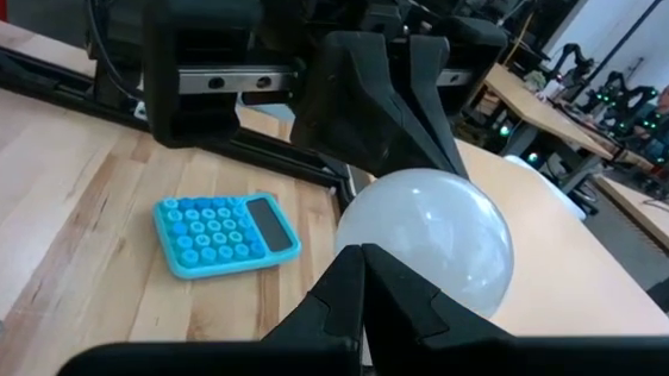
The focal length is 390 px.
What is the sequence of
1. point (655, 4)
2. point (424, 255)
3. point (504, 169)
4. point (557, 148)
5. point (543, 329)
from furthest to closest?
point (655, 4) > point (557, 148) > point (504, 169) > point (543, 329) > point (424, 255)

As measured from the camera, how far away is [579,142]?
2.525 m

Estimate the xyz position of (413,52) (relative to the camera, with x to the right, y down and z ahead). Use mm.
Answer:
(36, -61, 177)

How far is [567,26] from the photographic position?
14.102 ft

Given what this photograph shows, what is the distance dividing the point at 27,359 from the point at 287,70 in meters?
0.300

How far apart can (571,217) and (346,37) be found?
4.194 ft

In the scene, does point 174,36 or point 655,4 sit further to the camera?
point 655,4

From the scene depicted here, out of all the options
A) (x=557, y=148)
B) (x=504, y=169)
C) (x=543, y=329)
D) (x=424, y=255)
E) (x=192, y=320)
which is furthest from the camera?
(x=557, y=148)

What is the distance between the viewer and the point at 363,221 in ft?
0.445

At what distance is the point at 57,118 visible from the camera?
49.7cm

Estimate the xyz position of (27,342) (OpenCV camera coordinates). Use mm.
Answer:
(-237, 119, 294)

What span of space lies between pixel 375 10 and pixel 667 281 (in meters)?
1.918

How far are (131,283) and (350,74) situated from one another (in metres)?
0.326

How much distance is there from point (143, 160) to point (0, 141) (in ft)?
0.483

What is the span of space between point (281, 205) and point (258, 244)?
0.127 metres

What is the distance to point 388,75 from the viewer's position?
6.56 inches

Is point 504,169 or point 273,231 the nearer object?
point 273,231

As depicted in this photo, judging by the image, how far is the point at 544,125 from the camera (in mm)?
2435

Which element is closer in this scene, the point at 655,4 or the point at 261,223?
the point at 261,223

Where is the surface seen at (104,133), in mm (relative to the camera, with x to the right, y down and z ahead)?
(-308, -72, 517)

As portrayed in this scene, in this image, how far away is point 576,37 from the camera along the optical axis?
4.368 meters

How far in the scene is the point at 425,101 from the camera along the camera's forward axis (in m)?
0.171

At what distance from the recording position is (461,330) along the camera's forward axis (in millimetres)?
61
